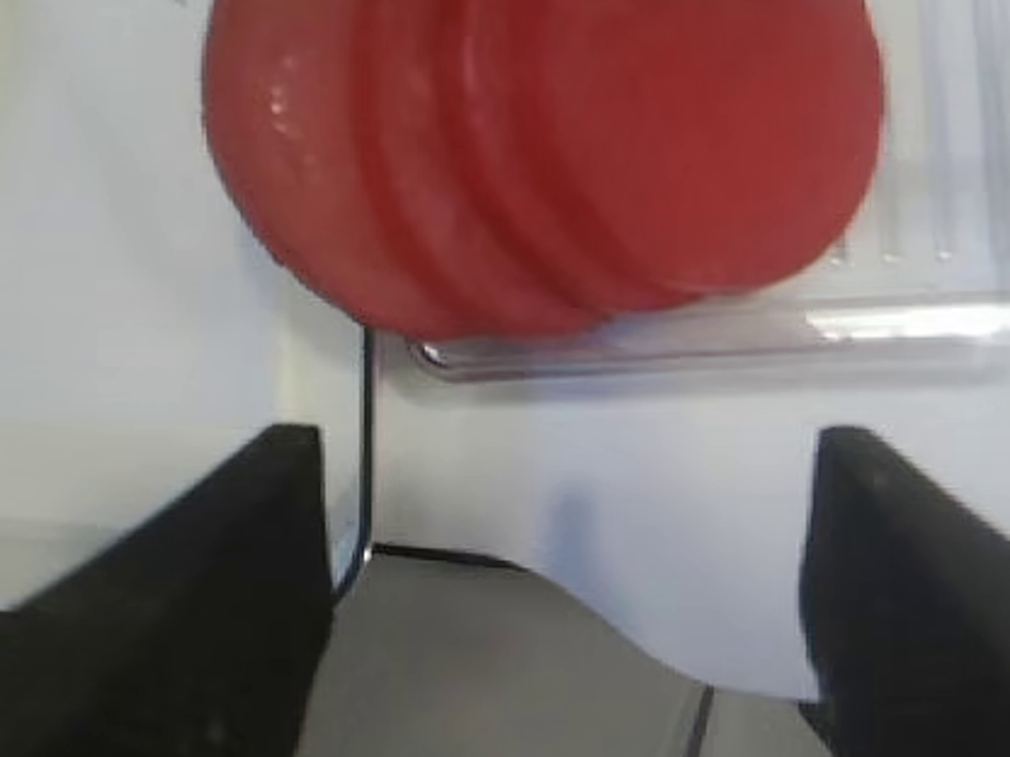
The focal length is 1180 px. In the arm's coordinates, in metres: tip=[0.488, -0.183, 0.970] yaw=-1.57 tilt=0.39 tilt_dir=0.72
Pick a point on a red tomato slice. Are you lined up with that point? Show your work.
Red tomato slice: pixel (280, 40)
Going straight down, the gripper lands at: (730, 333)
Offset right in the image: about -0.063 m
Offset up in the image: about 0.055 m
Image right, in the arm's axes = (cos(yaw), sin(yaw)) = (cos(-1.57), sin(-1.57)) = (0.001, -1.000)
Image up, in the arm's axes = (-sin(yaw), cos(yaw)) = (1.000, 0.001)
Move = offset right * image right + offset up * image up = -0.063 * (0.001, -1.000) + 0.055 * (1.000, 0.001) = (0.055, 0.063) m
Goal = tip + move = (0.488, -0.183) + (0.055, 0.063) = (0.543, -0.120) m
Distance to move = sqrt(0.055^2 + 0.063^2) = 0.084 m
Lined up (within 0.02 m)? 0.084 >= 0.02, so no
